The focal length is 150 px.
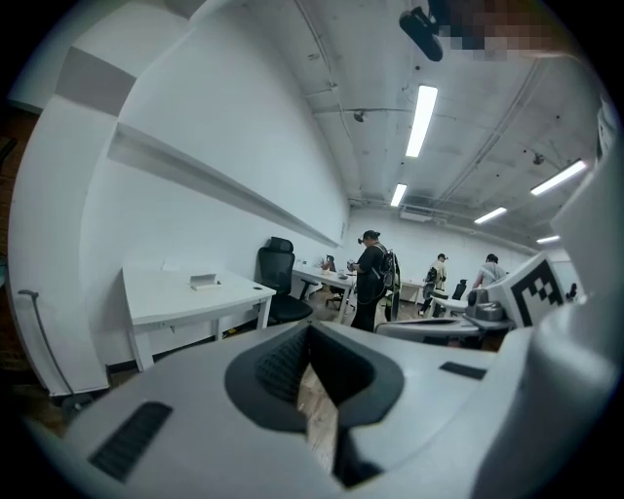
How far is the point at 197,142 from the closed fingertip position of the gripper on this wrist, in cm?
111.6

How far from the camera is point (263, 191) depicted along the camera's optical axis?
4.129 feet

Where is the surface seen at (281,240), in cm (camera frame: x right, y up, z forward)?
(-36.7, 10.4, 173.9)

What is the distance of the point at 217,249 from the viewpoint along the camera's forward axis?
1.102 meters

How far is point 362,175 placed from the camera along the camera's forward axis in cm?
340.2

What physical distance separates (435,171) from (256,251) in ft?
12.550

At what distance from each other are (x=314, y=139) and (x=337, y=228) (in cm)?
228.9

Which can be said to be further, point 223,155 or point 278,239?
point 278,239

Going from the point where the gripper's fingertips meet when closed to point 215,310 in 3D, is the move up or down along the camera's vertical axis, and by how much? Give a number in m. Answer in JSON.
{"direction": "down", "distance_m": 0.214}

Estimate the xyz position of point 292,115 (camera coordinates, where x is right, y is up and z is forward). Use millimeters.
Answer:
(-226, 1526, 1328)

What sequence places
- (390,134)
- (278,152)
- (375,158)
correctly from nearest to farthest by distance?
(278,152)
(390,134)
(375,158)

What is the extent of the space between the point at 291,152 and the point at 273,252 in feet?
3.865

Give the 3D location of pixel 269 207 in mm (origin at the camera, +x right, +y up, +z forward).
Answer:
(-479, 474, 1596)

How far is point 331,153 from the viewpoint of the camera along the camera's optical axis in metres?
2.602

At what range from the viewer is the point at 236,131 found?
2.758 feet

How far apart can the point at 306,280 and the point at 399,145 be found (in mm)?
2882

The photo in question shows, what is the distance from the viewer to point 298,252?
2376 millimetres

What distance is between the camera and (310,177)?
2010mm

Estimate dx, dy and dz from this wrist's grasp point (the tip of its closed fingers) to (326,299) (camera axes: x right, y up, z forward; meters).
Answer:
(0.310, -1.085, 3.060)

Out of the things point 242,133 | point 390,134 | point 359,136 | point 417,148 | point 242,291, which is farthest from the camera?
point 359,136

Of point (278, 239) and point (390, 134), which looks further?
point (390, 134)

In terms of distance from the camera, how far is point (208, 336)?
1059 millimetres

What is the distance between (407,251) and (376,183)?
2374mm

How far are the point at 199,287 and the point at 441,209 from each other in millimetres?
5541

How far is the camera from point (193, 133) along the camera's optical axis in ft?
1.936

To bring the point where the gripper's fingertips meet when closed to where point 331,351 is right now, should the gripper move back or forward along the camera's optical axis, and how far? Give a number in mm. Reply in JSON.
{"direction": "back", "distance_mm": 31}

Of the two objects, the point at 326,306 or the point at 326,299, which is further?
the point at 326,299
